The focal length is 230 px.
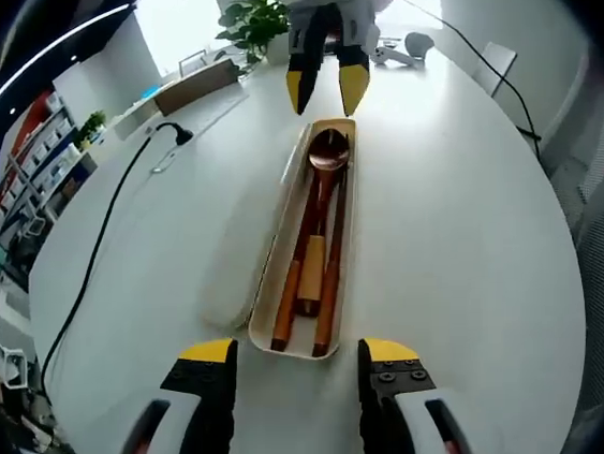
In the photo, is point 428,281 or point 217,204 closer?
point 428,281

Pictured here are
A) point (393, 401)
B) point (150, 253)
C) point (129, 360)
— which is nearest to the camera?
point (393, 401)

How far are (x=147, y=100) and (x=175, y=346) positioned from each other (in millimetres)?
3712

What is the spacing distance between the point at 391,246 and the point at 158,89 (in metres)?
4.244

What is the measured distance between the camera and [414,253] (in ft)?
0.483

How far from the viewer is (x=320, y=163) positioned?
7.91 inches

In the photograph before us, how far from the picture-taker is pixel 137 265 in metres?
0.199

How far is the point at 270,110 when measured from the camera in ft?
1.203

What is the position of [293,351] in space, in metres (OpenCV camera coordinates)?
(-0.006, 0.076, 0.124)

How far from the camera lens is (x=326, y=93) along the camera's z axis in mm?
372

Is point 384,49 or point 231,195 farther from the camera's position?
point 384,49

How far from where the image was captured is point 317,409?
98 mm

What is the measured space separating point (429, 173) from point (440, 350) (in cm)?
16.1

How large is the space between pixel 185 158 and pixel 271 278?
28.7cm

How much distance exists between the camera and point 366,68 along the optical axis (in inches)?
6.21

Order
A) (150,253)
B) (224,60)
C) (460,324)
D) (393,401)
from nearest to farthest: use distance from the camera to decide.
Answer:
(393,401) < (460,324) < (150,253) < (224,60)

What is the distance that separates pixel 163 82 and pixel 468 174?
15.070 ft

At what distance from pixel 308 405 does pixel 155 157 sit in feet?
1.583

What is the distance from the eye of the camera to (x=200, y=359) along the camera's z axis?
78 mm

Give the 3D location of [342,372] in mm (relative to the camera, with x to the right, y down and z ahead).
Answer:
(23, 84, 110)

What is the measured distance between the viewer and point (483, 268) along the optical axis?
125 millimetres

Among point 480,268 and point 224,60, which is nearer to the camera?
point 480,268

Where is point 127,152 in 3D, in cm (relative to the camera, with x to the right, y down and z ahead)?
(-52.9, -23.1, 50.9)
